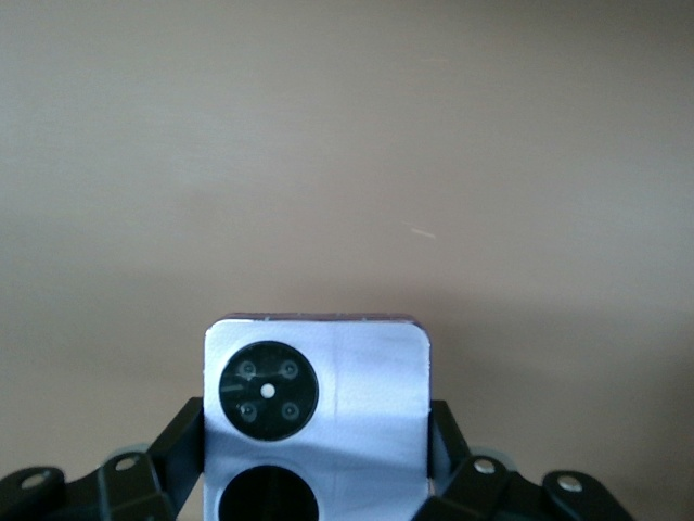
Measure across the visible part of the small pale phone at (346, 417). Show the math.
True size ≈ 7.1 cm
Edge pixels: (205, 417), (427, 417)
Size in pixels = 427 − 205 = 222 px
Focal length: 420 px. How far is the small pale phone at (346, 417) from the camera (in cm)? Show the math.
Depth = focal length × true size / size in pixels = 420 × 7.1 / 222 = 13.4 cm
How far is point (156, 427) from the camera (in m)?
0.357
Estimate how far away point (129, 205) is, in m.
0.340
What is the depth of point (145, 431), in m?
0.358
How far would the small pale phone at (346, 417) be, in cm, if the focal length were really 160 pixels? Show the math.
Depth = focal length × true size / size in pixels = 160 × 7.1 / 222 = 5.1 cm
